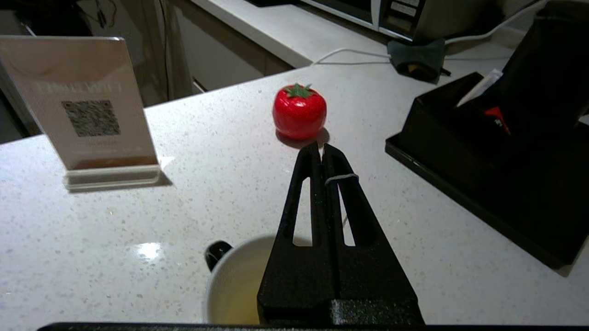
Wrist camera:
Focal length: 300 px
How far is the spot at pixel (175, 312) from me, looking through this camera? ~251 mm
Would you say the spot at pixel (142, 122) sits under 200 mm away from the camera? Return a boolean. false
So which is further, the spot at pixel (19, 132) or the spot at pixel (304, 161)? the spot at pixel (19, 132)
